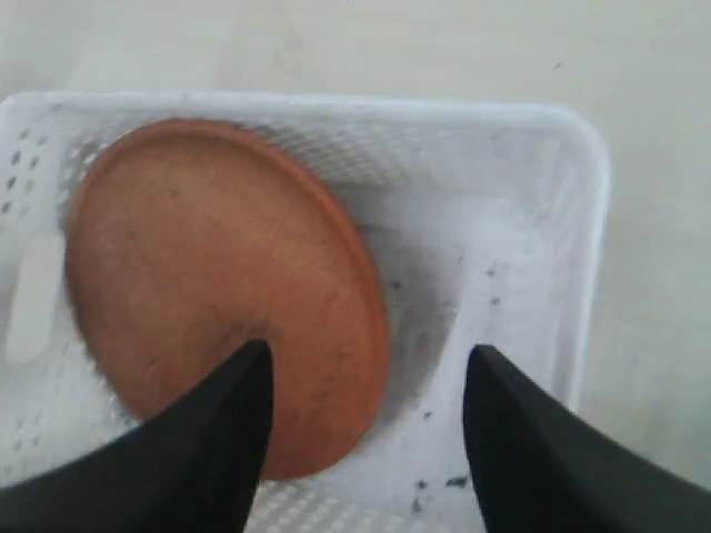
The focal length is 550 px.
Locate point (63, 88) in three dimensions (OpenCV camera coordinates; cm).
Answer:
(-16.4, -8.9, 31.2)

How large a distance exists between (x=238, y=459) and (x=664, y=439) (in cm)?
16.8

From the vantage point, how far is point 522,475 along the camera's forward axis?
0.278 ft

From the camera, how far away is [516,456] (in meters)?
0.088

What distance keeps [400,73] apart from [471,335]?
4.71 inches

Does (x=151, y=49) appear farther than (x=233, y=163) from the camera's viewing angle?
Yes

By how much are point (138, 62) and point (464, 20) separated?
174mm

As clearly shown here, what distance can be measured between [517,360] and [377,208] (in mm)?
87

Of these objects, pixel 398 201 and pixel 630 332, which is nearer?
pixel 630 332

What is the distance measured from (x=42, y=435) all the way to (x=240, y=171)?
0.690 ft

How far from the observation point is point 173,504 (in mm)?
65

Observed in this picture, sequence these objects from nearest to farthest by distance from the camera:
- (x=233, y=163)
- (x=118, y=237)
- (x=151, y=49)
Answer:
(x=233, y=163)
(x=118, y=237)
(x=151, y=49)

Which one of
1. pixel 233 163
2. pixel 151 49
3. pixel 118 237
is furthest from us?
pixel 151 49

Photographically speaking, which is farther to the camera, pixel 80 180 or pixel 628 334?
pixel 80 180

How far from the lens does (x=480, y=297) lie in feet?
0.738

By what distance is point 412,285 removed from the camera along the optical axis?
9.30 inches

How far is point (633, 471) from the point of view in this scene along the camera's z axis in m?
0.071

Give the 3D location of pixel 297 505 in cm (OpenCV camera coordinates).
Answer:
(-2.5, 11.3, 23.9)

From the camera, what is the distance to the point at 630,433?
20.1cm

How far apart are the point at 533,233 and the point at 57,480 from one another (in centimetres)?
19.1

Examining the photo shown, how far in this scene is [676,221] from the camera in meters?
0.203

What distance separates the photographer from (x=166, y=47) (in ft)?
0.957

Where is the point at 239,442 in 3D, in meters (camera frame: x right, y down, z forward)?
(-0.020, 0.035, 0.097)
